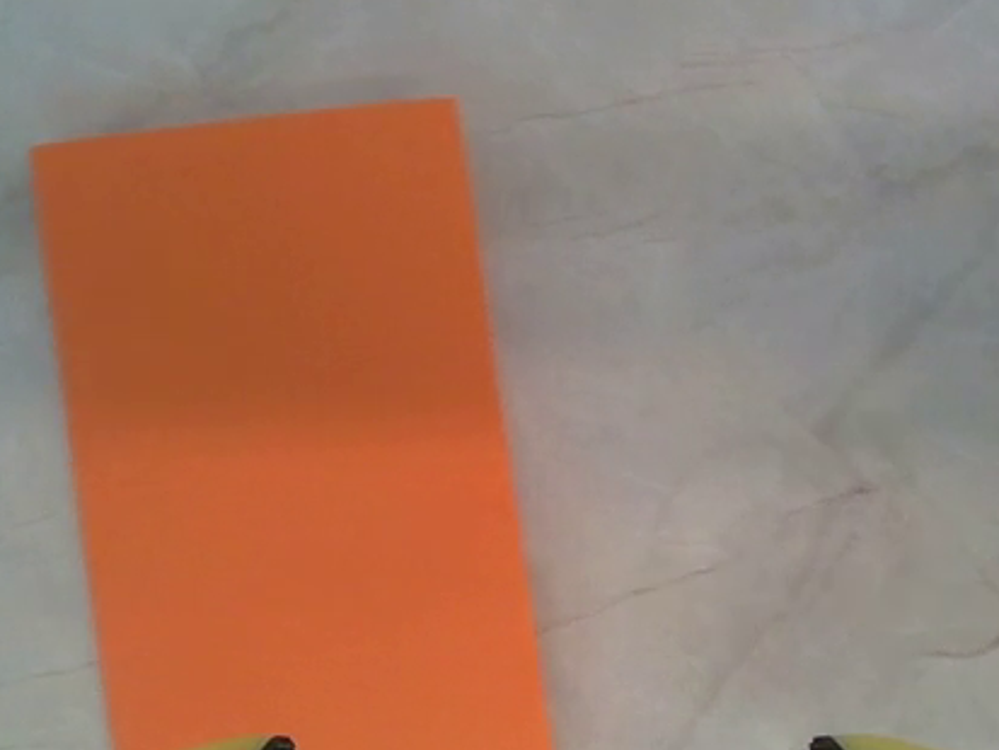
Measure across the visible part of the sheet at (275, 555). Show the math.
Physical span ≈ 9.8 cm
Opposite edges: (91, 583), (519, 519)
Apparent span = sqrt((519 - 91)^2 + (583 - 519)^2) = 433 px
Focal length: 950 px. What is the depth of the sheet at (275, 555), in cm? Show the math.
Distance = focal length * physical span / apparent span = 950 * 9.8 / 433 = 21.5 cm
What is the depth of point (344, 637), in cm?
21.8
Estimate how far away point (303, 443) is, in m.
0.220
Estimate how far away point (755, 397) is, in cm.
24.2
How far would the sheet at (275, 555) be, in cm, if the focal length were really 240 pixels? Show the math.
Distance = focal length * physical span / apparent span = 240 * 9.8 / 433 = 5.4 cm
